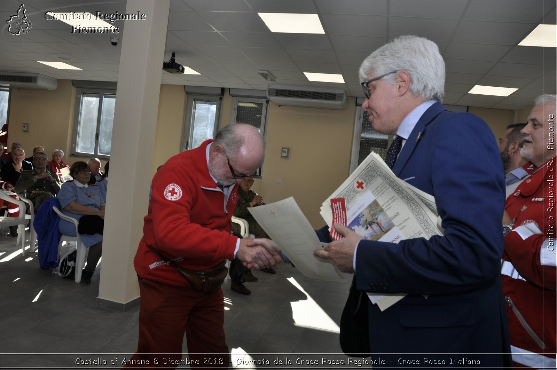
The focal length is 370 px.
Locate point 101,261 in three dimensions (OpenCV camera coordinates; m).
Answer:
(-1.60, 0.70, 3.37)

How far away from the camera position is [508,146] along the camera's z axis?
104 inches

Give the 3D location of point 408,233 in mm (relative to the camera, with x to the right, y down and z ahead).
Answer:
(346, 128, 990)

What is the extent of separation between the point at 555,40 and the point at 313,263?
1.11 metres

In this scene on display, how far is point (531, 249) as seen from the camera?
1218 millimetres

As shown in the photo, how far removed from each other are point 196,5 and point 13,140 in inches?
356

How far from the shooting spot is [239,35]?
5.22m

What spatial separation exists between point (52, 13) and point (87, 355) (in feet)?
15.8

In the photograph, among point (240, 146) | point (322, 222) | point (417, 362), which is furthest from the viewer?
point (322, 222)

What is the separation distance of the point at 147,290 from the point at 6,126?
11365 millimetres

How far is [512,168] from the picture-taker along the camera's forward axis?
8.46 feet

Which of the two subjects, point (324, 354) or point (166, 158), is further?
point (166, 158)

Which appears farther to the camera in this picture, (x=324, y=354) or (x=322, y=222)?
(x=322, y=222)

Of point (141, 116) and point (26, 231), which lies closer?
point (141, 116)

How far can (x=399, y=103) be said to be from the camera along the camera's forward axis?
112 cm

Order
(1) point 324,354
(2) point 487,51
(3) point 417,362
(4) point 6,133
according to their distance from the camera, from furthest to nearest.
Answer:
(4) point 6,133, (2) point 487,51, (1) point 324,354, (3) point 417,362

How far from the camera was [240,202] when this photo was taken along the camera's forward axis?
5727 mm

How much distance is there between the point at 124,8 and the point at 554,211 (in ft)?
16.8

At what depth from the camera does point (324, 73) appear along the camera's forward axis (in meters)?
6.78

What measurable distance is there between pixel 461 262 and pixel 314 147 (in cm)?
788

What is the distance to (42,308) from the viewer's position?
10.8 ft

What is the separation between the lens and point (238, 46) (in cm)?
571

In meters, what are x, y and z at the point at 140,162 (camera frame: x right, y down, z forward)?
(-1.24, -0.21, 3.35)
